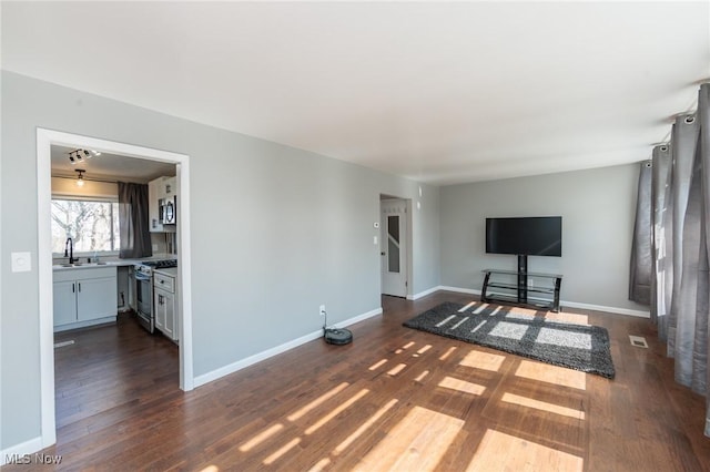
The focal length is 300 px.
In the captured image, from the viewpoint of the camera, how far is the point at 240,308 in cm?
315

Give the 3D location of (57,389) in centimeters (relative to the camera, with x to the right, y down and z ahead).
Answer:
(-270, 139, 274)

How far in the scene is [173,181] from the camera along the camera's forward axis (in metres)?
4.36

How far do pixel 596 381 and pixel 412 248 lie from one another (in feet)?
11.6

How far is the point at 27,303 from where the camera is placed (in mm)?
1961

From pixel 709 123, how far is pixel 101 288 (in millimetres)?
6970

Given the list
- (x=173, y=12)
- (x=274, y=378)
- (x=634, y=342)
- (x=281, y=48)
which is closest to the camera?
(x=173, y=12)

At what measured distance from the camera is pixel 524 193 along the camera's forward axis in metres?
5.82

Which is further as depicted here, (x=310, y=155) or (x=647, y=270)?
(x=647, y=270)

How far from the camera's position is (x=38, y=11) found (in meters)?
1.38

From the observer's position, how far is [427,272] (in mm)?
6516

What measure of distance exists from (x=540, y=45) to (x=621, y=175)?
4569 millimetres

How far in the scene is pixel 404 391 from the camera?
2672 millimetres

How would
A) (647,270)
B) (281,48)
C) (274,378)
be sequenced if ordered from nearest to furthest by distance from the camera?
(281,48) → (274,378) → (647,270)

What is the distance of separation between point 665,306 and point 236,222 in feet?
16.3

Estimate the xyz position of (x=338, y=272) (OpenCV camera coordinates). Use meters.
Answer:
(-0.23, 0.52, 4.35)

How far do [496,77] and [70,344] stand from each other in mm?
5453

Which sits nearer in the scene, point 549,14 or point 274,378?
point 549,14

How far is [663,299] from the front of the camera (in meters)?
3.60

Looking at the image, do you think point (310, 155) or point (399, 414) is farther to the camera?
point (310, 155)

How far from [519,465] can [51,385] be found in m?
3.09

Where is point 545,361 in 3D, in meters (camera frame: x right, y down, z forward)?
(2.03, 1.34, 3.22)

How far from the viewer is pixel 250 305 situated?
324cm
